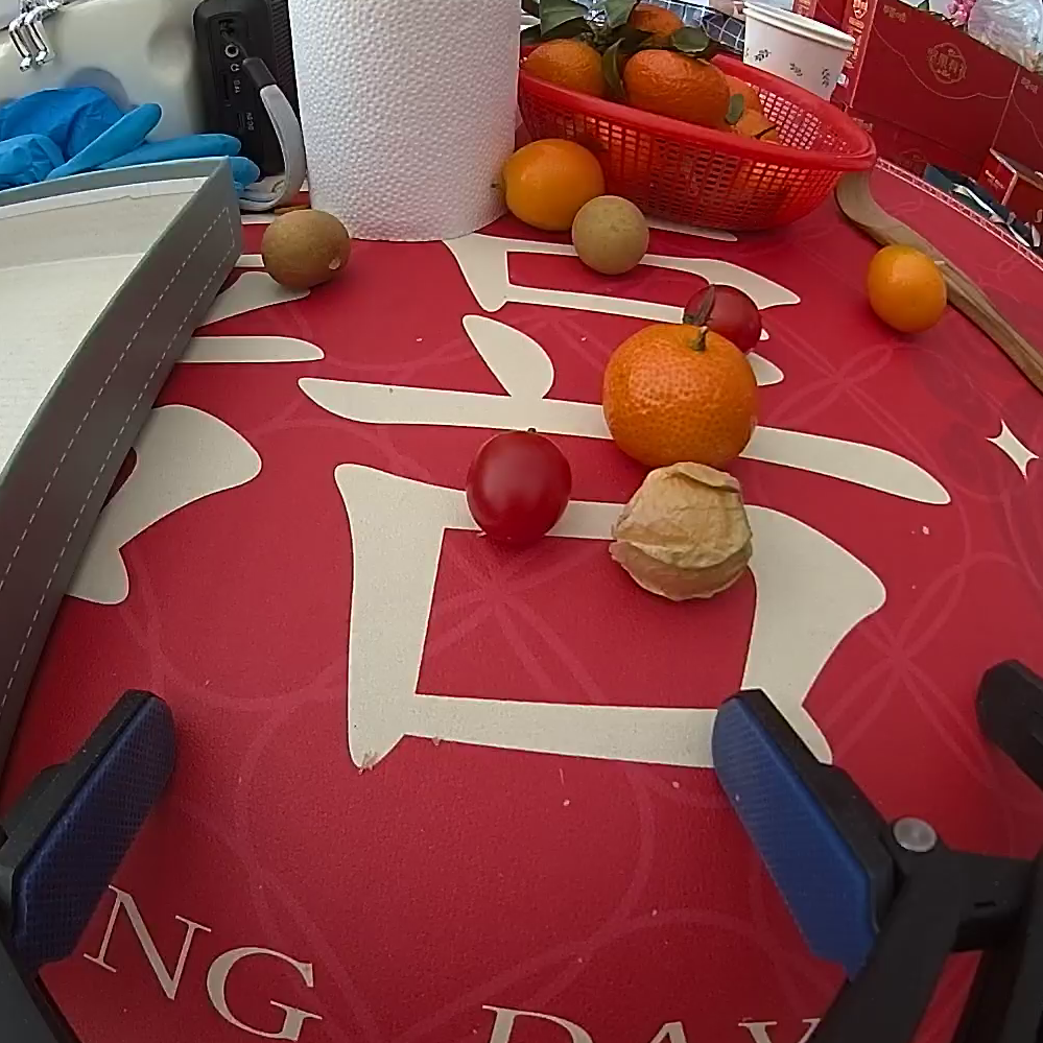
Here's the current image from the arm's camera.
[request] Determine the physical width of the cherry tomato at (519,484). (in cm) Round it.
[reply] approx. 2 cm
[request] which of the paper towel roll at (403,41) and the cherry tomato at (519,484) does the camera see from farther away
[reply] the paper towel roll
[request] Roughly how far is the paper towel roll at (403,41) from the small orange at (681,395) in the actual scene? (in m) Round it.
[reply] approx. 0.13 m
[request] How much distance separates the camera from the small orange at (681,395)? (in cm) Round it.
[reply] approx. 13 cm
